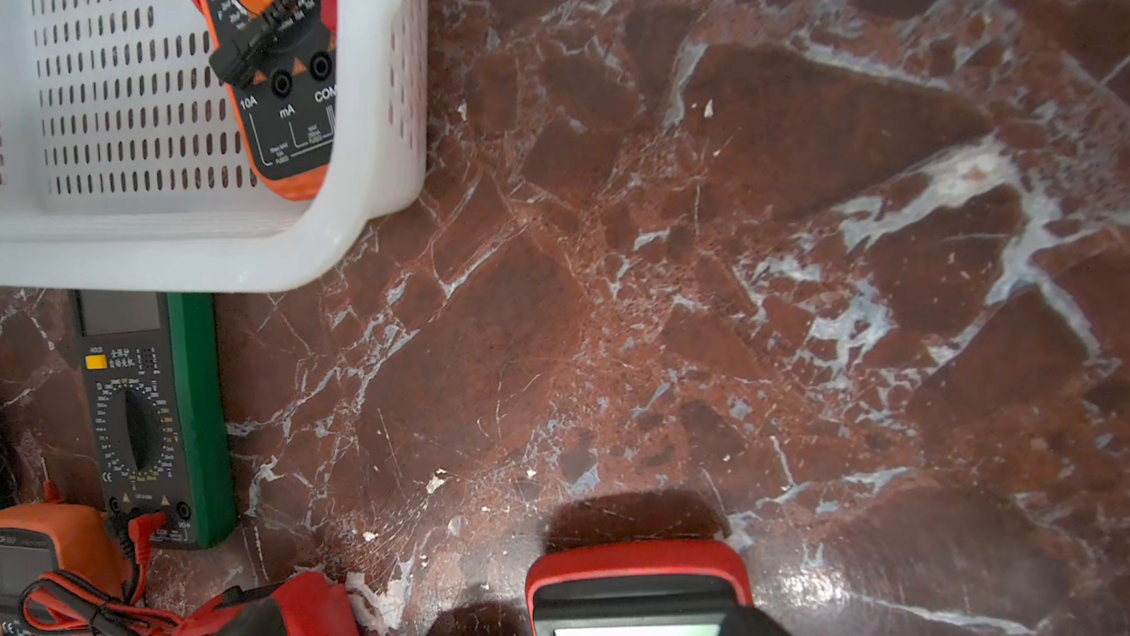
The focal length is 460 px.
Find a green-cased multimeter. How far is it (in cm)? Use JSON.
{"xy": [144, 333], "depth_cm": 25.0}
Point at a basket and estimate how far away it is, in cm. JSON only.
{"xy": [53, 159], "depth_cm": 28.6}
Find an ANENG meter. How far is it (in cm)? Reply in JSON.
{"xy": [629, 605], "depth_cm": 17.9}
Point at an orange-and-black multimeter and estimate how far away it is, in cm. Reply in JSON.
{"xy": [39, 539], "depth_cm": 27.5}
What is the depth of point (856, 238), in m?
0.17
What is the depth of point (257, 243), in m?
0.12
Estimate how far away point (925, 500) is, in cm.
17.2
